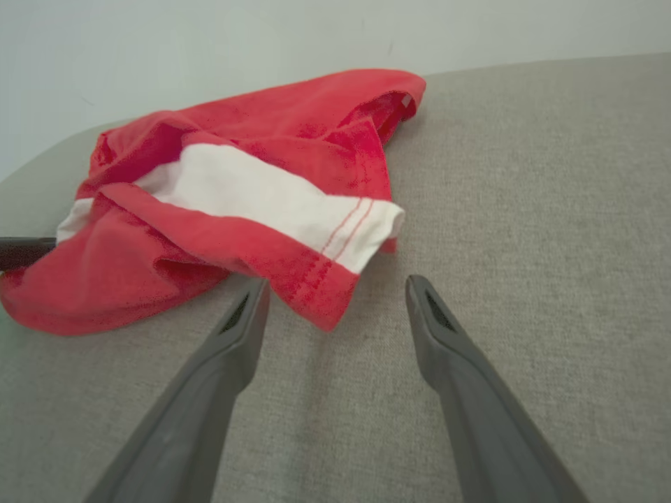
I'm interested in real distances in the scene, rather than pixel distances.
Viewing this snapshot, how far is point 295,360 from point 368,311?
3.9 cm

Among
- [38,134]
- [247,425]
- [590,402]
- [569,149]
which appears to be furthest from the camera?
[38,134]

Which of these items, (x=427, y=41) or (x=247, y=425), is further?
(x=427, y=41)

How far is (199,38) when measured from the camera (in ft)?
1.750

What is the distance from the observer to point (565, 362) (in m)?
0.118

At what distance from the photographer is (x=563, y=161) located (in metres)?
0.187

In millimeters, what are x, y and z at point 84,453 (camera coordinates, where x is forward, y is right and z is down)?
(152, -117, 94)

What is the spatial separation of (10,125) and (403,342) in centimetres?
100.1

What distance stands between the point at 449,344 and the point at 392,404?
0.060 metres

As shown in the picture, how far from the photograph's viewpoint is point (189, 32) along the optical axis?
531 millimetres

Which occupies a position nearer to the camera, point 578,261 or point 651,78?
point 578,261

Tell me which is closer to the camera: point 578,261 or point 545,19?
point 578,261

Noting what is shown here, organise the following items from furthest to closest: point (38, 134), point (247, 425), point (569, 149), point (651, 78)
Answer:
point (38, 134)
point (651, 78)
point (569, 149)
point (247, 425)

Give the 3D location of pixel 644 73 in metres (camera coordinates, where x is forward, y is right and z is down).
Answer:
(0.243, 0.229, -0.133)

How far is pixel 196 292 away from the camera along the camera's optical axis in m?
0.182

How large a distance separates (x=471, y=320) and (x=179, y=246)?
133 millimetres

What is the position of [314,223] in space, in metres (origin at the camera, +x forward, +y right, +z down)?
(0.126, -0.007, -0.010)

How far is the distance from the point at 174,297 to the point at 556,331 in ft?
0.580

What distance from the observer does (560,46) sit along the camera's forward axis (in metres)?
0.422

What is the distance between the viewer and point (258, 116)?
0.286 metres

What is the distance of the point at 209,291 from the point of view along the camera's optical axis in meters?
0.185

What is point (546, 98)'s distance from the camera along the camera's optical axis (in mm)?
242

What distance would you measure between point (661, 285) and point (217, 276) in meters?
0.200
